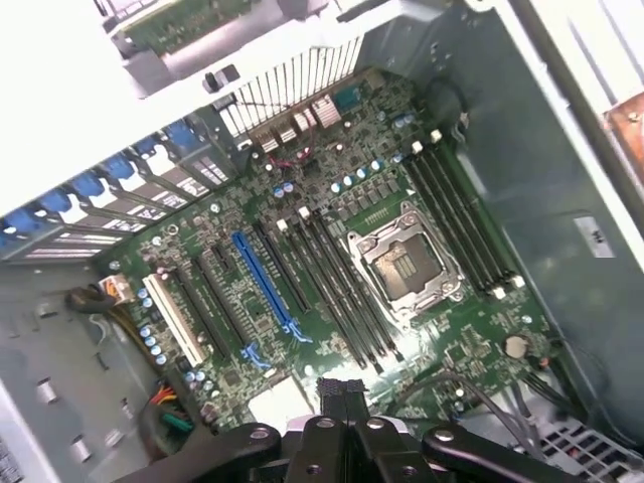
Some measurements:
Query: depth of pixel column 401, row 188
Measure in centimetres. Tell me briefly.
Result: Depth: 36.0 cm.
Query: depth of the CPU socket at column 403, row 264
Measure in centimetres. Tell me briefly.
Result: It's roughly 35.7 cm from the lens.
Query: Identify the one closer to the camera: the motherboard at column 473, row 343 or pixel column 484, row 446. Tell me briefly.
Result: That would be pixel column 484, row 446.
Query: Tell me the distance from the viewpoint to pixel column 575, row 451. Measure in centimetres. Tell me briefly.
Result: It's 33.7 cm away.
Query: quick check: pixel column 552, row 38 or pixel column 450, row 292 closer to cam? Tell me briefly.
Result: The closer one is pixel column 552, row 38.
